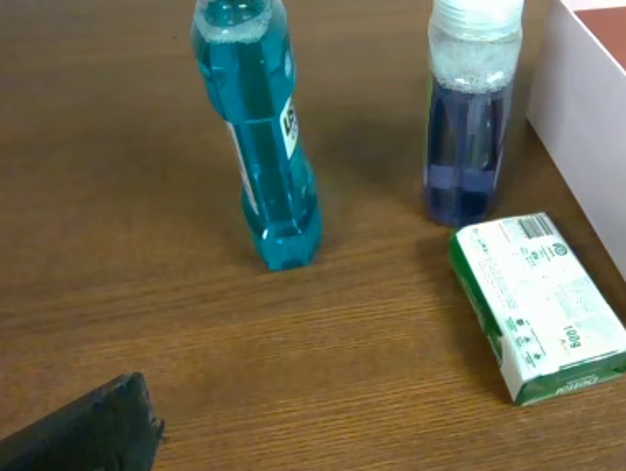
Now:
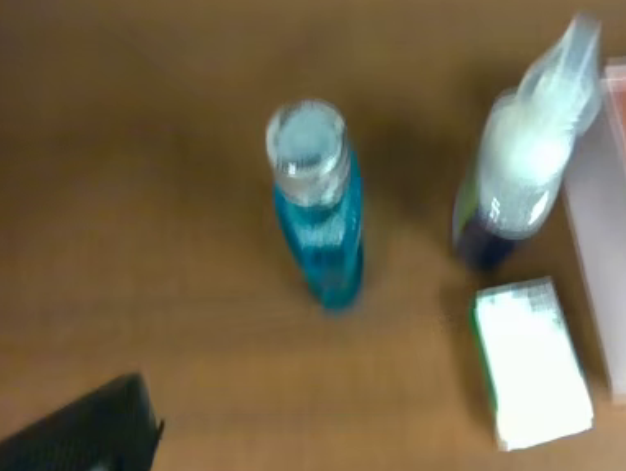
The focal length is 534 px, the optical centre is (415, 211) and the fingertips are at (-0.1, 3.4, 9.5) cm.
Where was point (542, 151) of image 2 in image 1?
out of view
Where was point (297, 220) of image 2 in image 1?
[205, 20]
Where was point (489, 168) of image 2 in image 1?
[437, 38]
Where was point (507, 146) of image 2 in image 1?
out of view
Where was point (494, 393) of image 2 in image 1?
[497, 329]
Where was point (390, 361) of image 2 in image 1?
[360, 321]
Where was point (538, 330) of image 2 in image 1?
[541, 253]
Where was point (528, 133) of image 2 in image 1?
out of view
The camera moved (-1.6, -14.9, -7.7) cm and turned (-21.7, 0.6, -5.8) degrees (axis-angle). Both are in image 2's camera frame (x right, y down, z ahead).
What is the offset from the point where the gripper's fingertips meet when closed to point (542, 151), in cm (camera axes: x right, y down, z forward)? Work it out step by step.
Match in image 1: out of view, so can't triangulate
Depth by eye ≈ 25.5 cm
Right of the camera = (x - centre x) * depth / focal length = (542 - 415) * 25.5 / 534 = 6.1 cm
Down from the camera = (y - centre y) * depth / focal length = (151 - 211) * 25.5 / 534 = -2.9 cm
From the fingertips = (right, down, depth) - fingertips = (6.1, -2.9, 25.5) - (-0.1, 3.4, 9.5) = (6.2, -6.3, 16.0) cm
Is that point where the fingertips would close? no
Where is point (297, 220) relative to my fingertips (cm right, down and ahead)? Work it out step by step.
Match in image 1: (205, 20)
Lens distortion: small
Without the rotation = (205, 20) rotated by (21.7, -0.6, 5.8) degrees = (180, -291)
Parallax in y = -291 - 220 = -511 px
Pixels from centre = -291 - 211 = -502 px
Depth = (focal length * move down - pixels from centre * move ahead) / parallax = (534 * (-14.9) - (-502) * (-7.7)) / (-511) = (-7956.6 - 3865.4) / (-511) = -11822 / (-511) = 23.1 cm
Right of the camera = (x - centre x) * depth / focal length = (297 - 415) * 23.1 / 534 = -5.1 cm
Down from the camera = (y - centre y) * depth / focal length = (220 - 211) * 23.1 / 534 = 0.4 cm
From the fingertips = (right, down, depth) - fingertips = (-5.1, 0.4, 23.1) - (-0.1, 3.4, 9.5) = (-5.0, -3.0, 13.6) cm
Is that point where the fingertips would close? no
